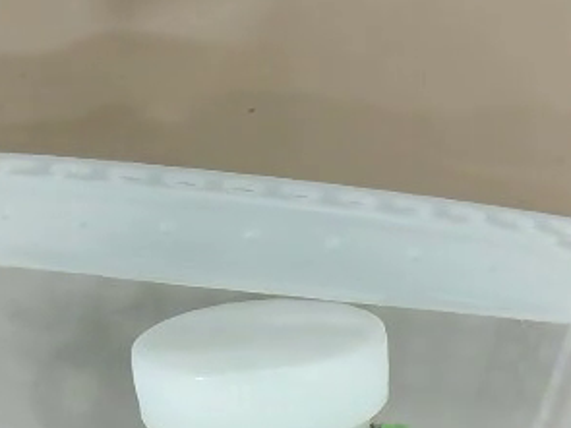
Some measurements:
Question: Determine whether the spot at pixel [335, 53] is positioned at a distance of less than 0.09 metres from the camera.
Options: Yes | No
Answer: No

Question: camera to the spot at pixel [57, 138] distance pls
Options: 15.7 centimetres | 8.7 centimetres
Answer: 15.7 centimetres

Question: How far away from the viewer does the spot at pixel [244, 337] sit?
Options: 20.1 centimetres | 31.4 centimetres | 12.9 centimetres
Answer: 12.9 centimetres

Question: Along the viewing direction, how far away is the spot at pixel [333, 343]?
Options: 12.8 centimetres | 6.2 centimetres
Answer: 12.8 centimetres

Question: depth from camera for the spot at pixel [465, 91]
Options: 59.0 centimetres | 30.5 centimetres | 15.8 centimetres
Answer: 15.8 centimetres

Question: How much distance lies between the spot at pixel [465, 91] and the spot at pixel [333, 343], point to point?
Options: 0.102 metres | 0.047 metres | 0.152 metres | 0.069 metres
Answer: 0.069 metres

